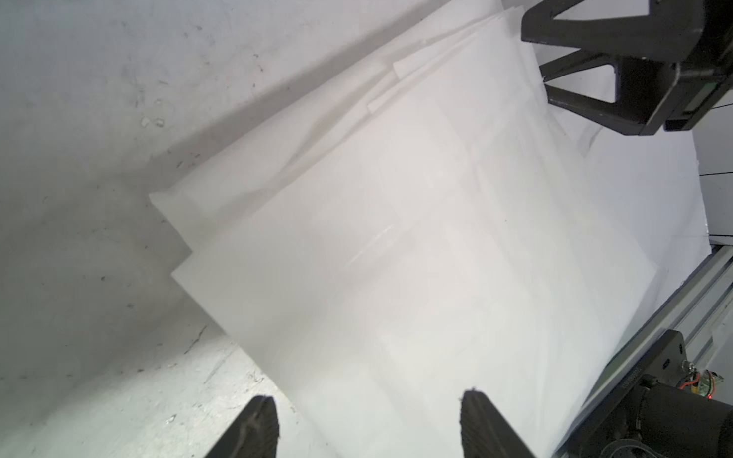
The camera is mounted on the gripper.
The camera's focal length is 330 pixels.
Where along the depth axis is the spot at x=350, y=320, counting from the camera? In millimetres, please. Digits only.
170

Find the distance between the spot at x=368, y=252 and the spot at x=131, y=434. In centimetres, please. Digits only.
12.2

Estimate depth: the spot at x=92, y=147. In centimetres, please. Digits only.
12.3

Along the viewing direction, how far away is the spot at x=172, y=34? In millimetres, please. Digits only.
135

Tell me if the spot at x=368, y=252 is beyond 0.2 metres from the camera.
Nope

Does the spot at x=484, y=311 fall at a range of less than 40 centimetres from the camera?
Yep

